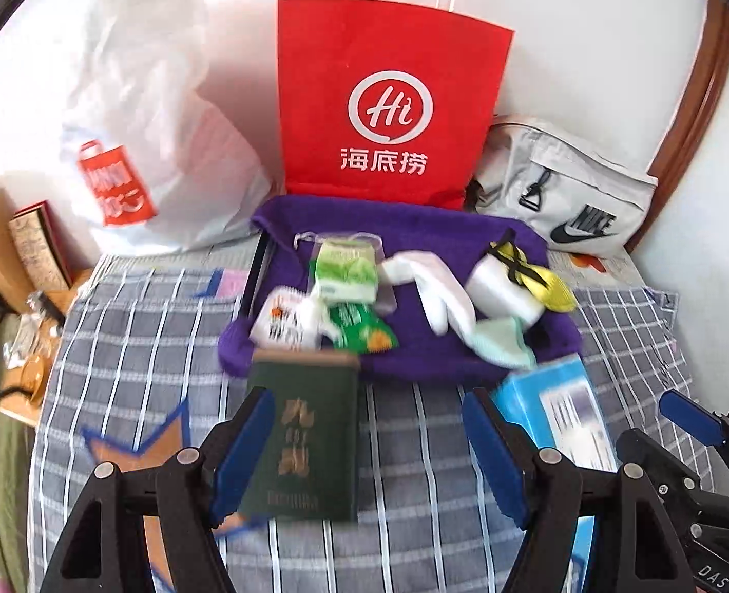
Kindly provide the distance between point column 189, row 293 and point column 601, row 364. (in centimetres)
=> 48.4
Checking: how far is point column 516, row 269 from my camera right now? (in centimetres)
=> 28.0
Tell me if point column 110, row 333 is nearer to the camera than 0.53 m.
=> yes
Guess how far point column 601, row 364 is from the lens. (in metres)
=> 0.299
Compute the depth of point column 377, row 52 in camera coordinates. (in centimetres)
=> 22.9
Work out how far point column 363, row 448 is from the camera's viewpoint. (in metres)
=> 0.234
